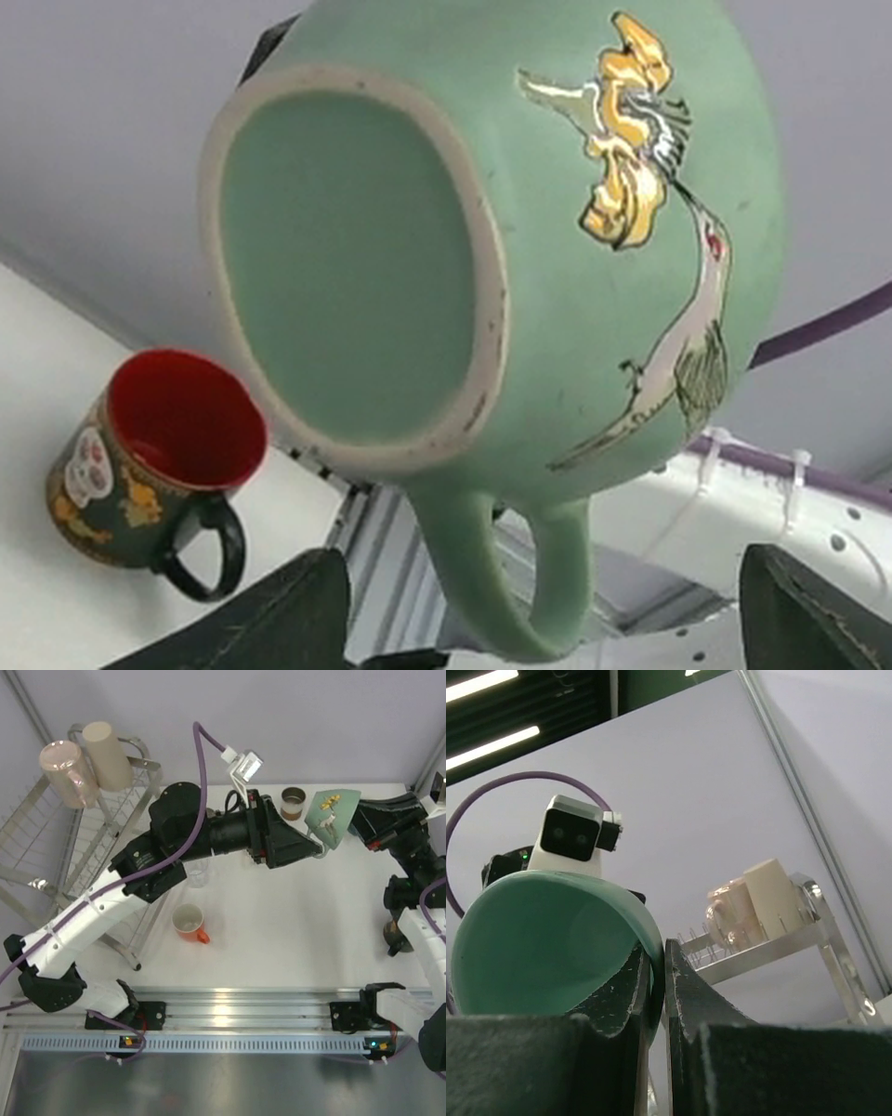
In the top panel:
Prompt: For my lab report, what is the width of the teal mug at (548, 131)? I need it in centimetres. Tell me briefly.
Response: 8.6 centimeters wide.

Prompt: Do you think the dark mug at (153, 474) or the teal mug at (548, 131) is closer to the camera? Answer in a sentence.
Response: The closer one is the teal mug.

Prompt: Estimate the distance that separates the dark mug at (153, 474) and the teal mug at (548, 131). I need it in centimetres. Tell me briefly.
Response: Roughly 49.4 centimeters.

